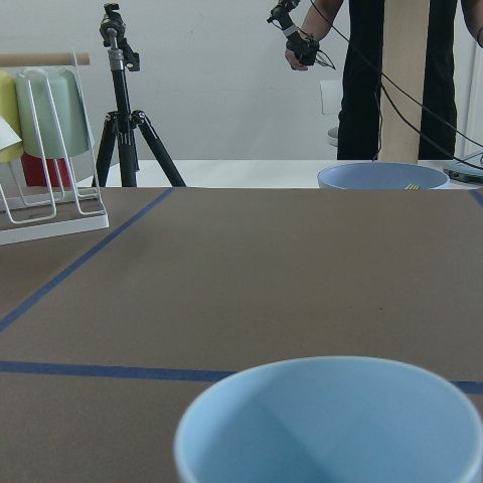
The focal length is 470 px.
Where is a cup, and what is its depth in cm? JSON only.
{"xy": [343, 420], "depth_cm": 18.8}
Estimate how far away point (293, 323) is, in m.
0.315
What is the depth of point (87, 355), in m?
0.284
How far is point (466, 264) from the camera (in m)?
0.397
